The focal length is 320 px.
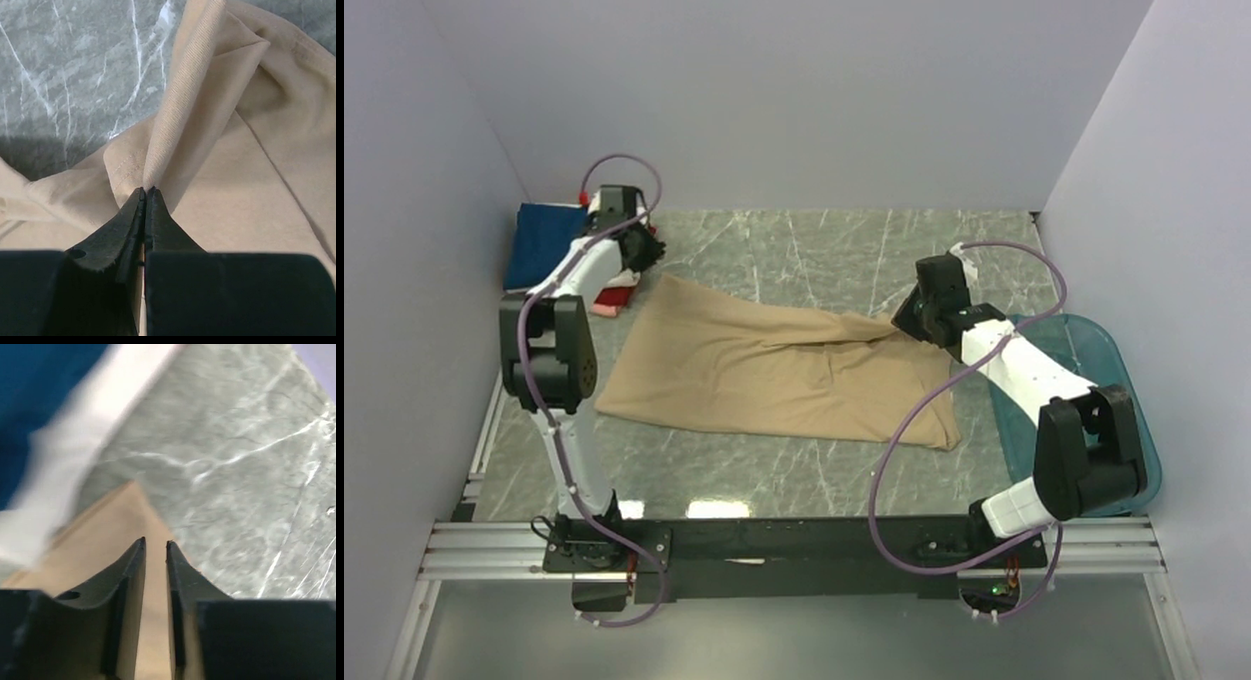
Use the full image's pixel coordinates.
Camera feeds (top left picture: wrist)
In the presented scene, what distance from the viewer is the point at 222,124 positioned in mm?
180

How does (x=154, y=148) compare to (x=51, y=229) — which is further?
(x=51, y=229)

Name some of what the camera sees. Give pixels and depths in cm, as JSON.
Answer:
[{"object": "tan t-shirt", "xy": [281, 183], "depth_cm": 22.2}]

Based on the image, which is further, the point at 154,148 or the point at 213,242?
the point at 213,242

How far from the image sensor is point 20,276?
0.032m

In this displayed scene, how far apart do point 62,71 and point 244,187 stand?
0.187 metres

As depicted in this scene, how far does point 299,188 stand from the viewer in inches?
8.61

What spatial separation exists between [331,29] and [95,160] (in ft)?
0.649

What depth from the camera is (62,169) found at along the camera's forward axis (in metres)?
0.302

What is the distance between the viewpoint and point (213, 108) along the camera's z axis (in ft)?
0.576

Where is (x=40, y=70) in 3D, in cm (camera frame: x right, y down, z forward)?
(-12.0, -9.1, 28.8)

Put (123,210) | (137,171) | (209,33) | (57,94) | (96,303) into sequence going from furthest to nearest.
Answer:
(57,94) > (137,171) > (209,33) > (123,210) > (96,303)

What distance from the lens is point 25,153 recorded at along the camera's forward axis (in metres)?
0.319

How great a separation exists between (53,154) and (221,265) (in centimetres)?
29.6

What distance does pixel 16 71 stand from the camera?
0.300m

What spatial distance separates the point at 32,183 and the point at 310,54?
0.247m

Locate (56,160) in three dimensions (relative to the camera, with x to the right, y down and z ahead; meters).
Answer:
(-0.109, -0.008, 0.303)

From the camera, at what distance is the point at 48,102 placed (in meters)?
0.292
